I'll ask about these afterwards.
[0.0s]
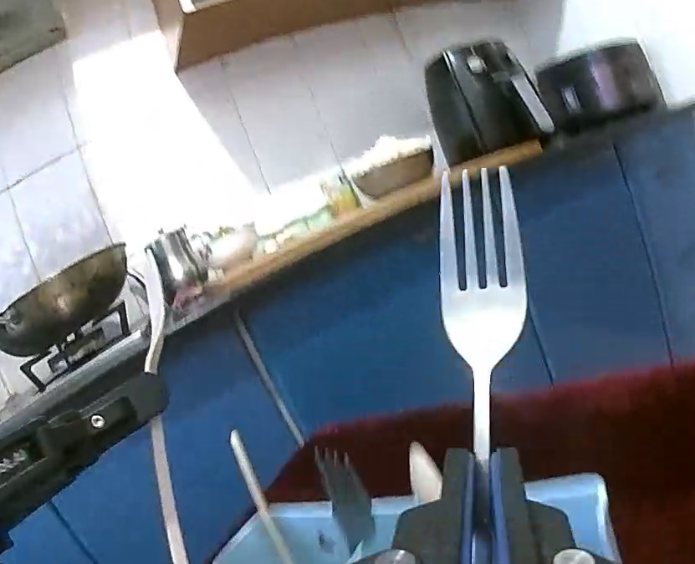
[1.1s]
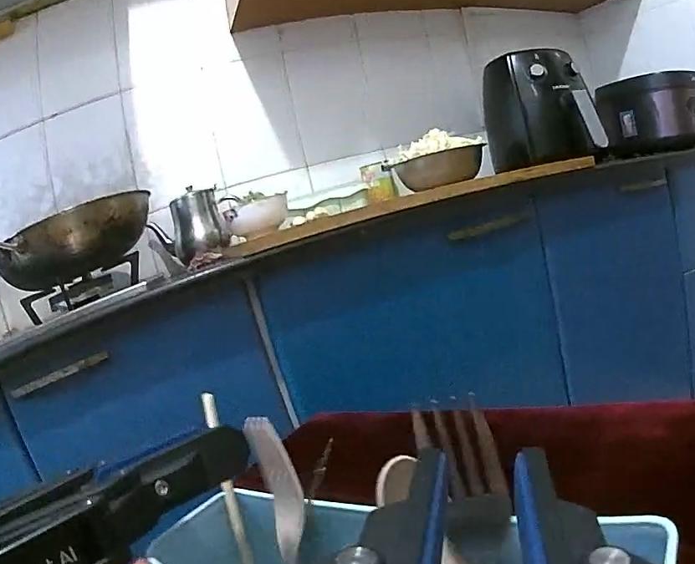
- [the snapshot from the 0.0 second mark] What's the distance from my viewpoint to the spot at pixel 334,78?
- The camera is 1286 mm from the spot at pixel 334,78.
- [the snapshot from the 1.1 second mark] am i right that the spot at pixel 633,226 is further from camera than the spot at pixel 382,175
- Nope.
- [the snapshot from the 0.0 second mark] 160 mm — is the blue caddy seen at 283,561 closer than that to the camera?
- Nope.
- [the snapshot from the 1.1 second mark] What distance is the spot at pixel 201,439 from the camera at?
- Around 167 mm.
